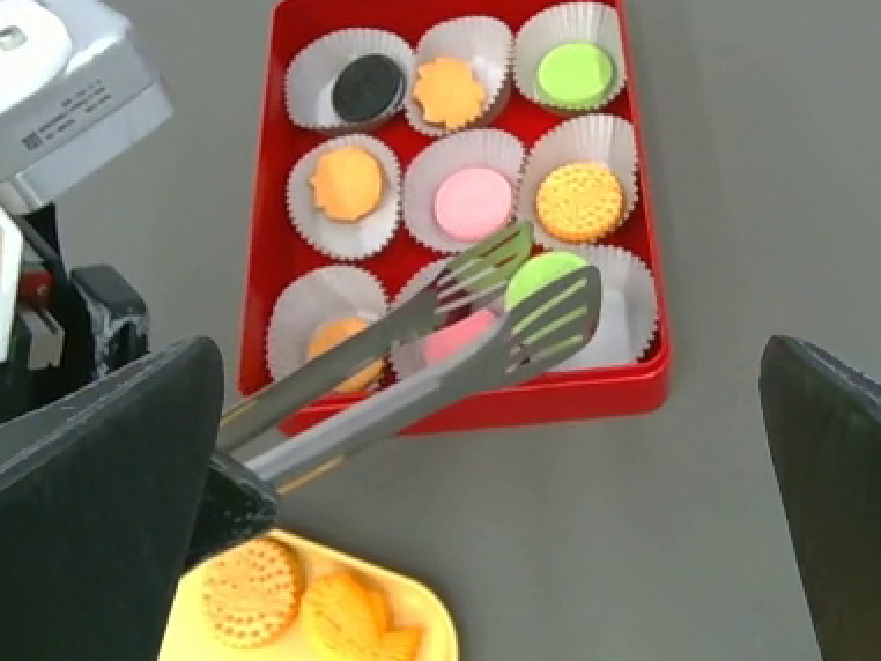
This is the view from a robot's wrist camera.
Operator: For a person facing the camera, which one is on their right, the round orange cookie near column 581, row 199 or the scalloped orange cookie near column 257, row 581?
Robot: the scalloped orange cookie
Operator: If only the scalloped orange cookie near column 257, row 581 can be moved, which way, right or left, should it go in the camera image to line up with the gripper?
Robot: right
